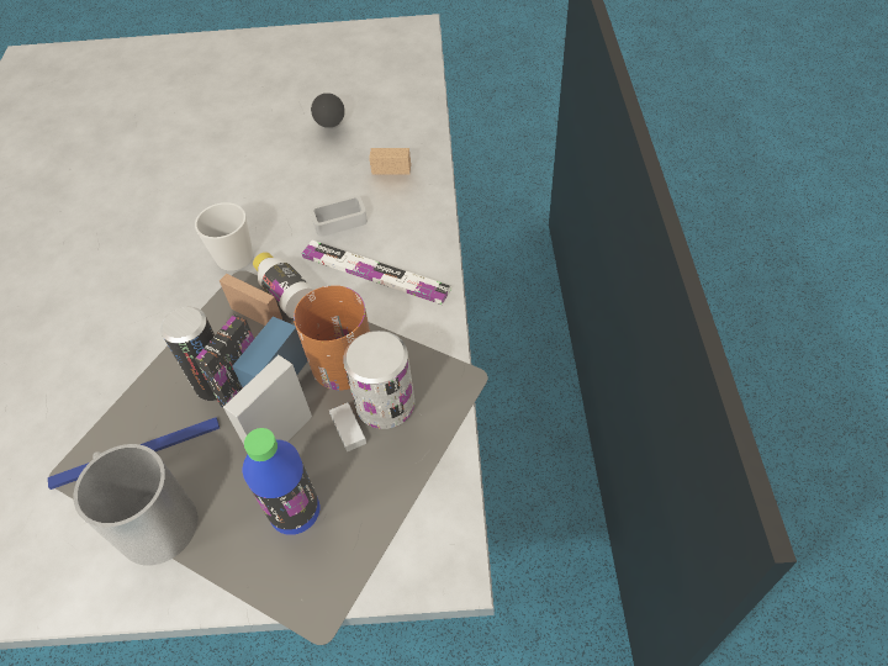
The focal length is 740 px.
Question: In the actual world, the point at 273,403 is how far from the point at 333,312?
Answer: About 16 cm.

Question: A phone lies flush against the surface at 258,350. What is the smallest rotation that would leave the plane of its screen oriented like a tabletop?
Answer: About 0 deg.

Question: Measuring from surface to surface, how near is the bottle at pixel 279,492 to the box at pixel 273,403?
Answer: About 4 cm.

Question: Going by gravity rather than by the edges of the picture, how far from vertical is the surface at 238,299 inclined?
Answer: About 0 deg.

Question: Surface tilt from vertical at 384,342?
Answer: About 90 deg.

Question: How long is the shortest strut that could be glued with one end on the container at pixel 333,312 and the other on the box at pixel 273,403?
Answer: About 4 cm.

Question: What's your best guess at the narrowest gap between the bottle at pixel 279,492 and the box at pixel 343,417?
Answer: About 6 cm.

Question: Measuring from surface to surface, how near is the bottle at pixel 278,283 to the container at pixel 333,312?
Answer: About 6 cm.

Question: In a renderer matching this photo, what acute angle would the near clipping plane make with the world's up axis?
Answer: About 53 deg.

